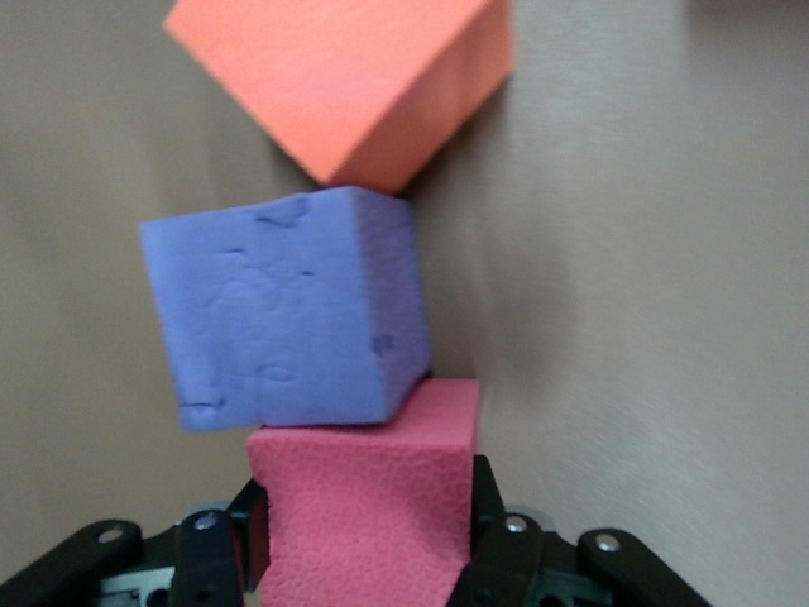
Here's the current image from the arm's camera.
Prompt: I'd like to know the width of the purple block near [291, 309]. In meters, please. Leave out the unit.
Response: 0.08

